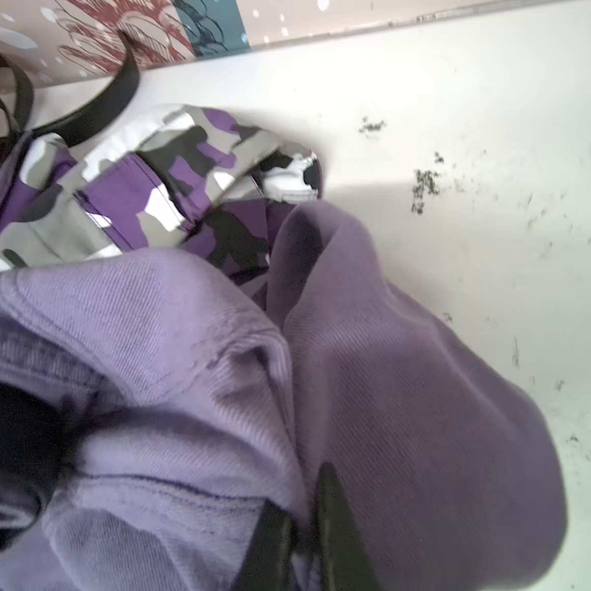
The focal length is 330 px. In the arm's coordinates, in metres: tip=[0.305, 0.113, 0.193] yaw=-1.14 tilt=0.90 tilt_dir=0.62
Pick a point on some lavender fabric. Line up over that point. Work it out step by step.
Lavender fabric: pixel (206, 388)
Going straight down, the gripper lands at: (306, 481)
Gap right in the picture ≈ -0.023 m
Gap up in the picture ≈ 0.023 m
Picture right, in the arm's axes = (cos(yaw), sin(yaw)) = (cos(-1.14), sin(-1.14)) = (0.418, -0.909)
Picture up, in the arm's axes = (-sin(yaw), cos(yaw)) = (0.909, 0.418)
Move = gap right × picture right + gap up × picture up = -0.023 × (0.418, -0.909) + 0.023 × (0.909, 0.418) = (0.011, 0.031) m
New position = tip + move = (0.305, 0.113) + (0.011, 0.031) = (0.316, 0.144) m
Distance to move = √(0.011² + 0.031²) = 0.033 m
Lined up before the move (within 0.02 m)? 0.033 ≥ 0.02, so no
